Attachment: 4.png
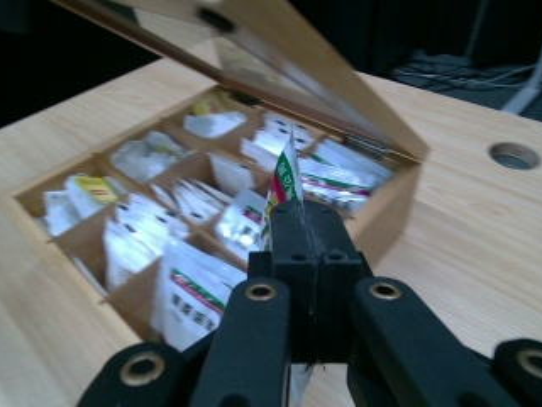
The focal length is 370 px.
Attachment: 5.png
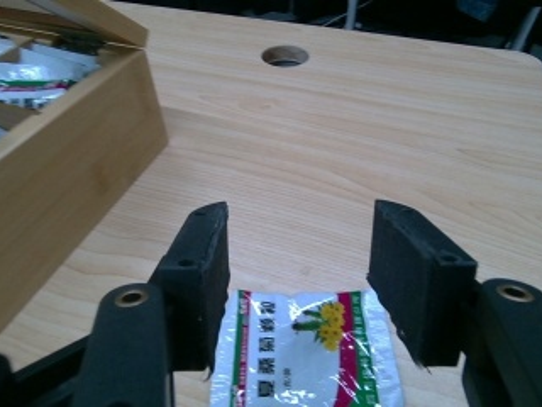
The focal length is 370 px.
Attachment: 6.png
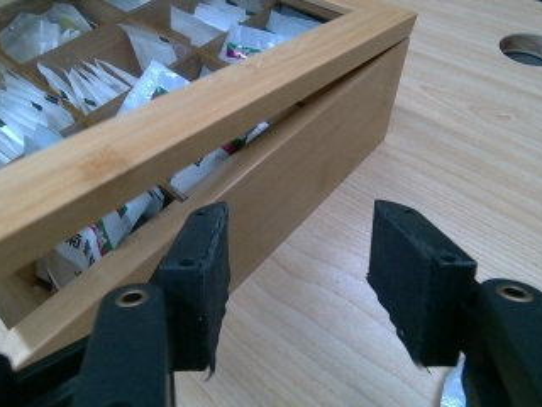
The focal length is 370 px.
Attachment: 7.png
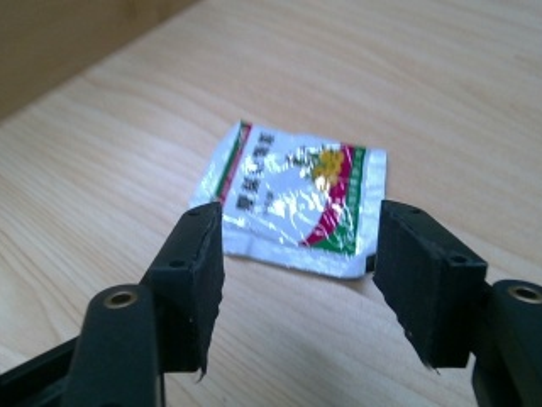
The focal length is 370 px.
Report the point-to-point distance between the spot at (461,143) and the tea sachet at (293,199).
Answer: 10.3 cm.
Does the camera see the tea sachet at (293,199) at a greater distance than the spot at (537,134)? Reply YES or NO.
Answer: NO.
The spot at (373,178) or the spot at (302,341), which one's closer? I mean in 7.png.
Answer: The spot at (302,341).
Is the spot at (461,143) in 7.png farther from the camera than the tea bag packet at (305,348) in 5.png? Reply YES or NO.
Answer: YES.
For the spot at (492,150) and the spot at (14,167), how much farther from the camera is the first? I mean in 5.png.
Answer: 10.9 cm.
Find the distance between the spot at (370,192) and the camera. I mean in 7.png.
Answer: 16.6 cm.
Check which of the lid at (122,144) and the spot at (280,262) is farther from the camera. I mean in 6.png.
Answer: The spot at (280,262).
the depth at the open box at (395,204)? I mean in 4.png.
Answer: 26.2 cm.
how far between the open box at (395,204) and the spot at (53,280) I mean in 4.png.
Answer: 28.2 cm.
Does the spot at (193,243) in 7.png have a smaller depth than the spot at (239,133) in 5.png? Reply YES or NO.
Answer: YES.
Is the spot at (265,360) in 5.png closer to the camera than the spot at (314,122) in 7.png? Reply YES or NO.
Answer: YES.
